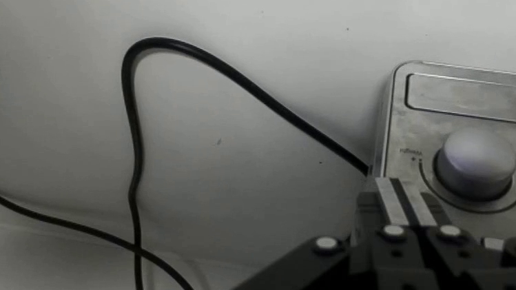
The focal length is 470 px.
Along the image's vertical axis, the round knob at pixel (x=475, y=162) is displaced from the rectangular button at pixel (x=438, y=94) in this direction: down.
To reach the horizontal middle of the picture, the rectangular button at pixel (x=438, y=94) must slide left.
